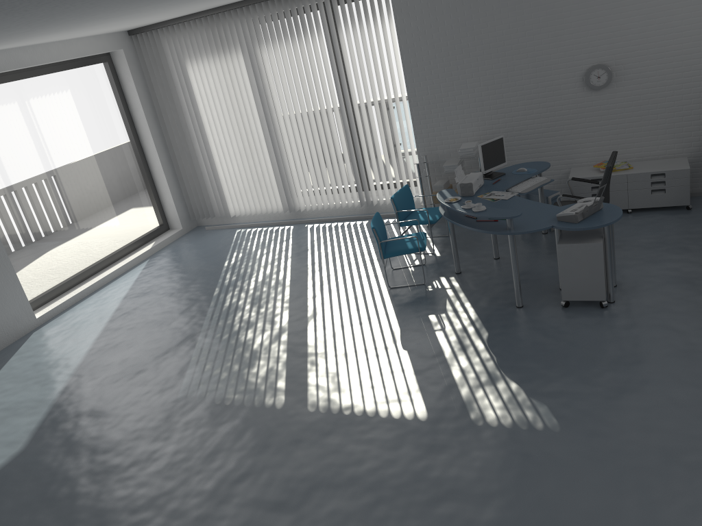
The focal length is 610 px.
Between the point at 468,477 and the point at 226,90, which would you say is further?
the point at 226,90

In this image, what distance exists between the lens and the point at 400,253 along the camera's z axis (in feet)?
20.6

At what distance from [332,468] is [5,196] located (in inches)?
233

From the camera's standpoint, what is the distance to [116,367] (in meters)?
6.08

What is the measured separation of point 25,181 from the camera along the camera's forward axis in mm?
7846

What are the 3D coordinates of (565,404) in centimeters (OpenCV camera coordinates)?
(146, 96, 414)

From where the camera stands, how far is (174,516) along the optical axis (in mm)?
3934

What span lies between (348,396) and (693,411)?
237 centimetres

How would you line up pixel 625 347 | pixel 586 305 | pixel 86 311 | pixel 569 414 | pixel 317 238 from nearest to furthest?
pixel 569 414 < pixel 625 347 < pixel 586 305 < pixel 86 311 < pixel 317 238

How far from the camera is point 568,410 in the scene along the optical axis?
4.08 metres

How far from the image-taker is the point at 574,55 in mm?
6890

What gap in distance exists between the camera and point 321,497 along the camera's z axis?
12.5ft

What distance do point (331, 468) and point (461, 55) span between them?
531cm

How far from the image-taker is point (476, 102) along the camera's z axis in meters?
7.53

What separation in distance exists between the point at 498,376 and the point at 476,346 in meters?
0.49

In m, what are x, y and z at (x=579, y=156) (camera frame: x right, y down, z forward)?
(2.76, -1.29, 7.33)

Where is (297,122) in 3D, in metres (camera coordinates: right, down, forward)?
(-0.82, -2.13, 9.25)

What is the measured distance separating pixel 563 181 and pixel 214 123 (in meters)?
5.08

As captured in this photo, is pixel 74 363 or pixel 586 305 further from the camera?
pixel 74 363

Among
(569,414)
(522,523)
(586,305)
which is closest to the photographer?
(522,523)

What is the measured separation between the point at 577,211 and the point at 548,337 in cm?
108

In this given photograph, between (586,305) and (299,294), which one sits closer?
(586,305)

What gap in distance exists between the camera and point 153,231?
32.1 ft
